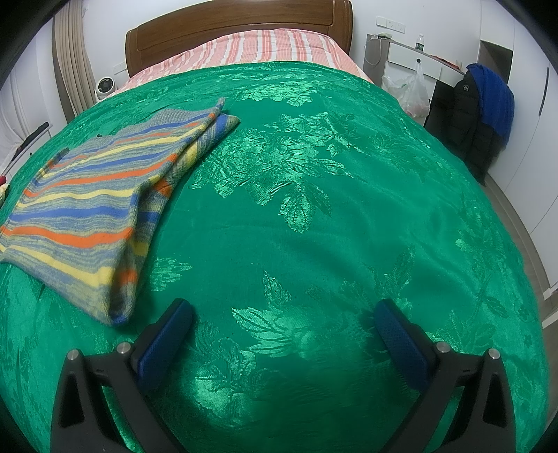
[request] Along the viewing direction, how far away is pixel x=342, y=247? Reply in plain English.
[reply] The estimated depth of pixel x=342, y=247 from the camera is 0.117 metres.
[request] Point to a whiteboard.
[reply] No whiteboard in view, so I can't say.
[request] What depth would a depth sensor at the camera report for the green bedspread at x=314, y=208? Reply in plain English.
[reply] Relative to the camera, the green bedspread at x=314, y=208 sits at a depth of 0.135 metres.
